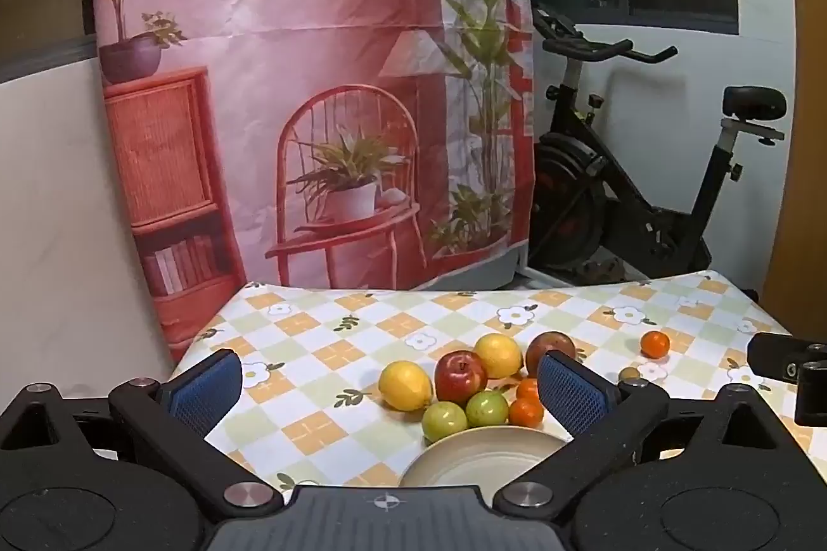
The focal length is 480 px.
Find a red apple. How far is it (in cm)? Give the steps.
Position in the image: (459, 376)
Opposite edges: (434, 379), (486, 376)
Span in the image = √((486 − 434)² + (379 − 376)²) = 52 px
True span ≈ 5.7 cm
Depth = focal length × true span / span in the image = 480 × 5.7 / 52 = 52.6 cm
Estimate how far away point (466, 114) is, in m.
1.330
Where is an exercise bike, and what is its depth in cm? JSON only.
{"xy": [589, 205], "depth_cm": 152.4}
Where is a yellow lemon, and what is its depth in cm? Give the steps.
Position in the image: (405, 388)
Opposite edges: (393, 362), (416, 409)
Span in the image = √((416 − 393)² + (409 − 362)²) = 52 px
True span ≈ 5.9 cm
Depth = focal length × true span / span in the image = 480 × 5.9 / 52 = 54.5 cm
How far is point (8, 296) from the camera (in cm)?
93.7
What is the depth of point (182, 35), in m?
0.809
